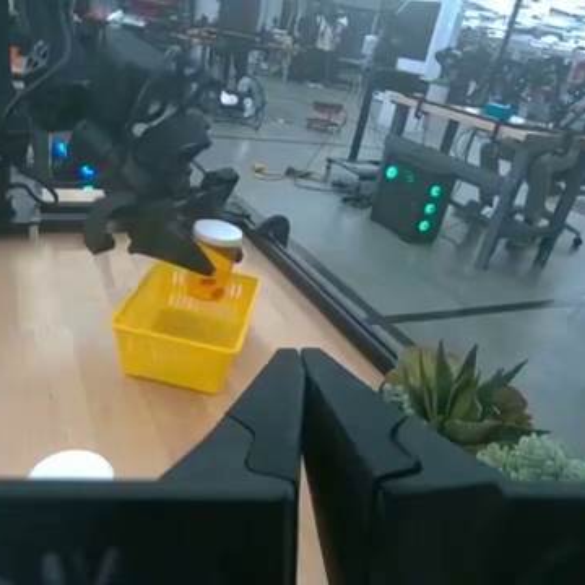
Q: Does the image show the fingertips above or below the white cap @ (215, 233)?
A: below
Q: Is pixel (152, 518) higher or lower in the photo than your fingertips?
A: lower
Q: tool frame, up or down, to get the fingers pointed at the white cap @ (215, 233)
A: down
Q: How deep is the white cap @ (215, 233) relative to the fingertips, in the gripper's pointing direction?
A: 0.377 m
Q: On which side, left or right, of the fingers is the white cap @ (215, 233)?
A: left
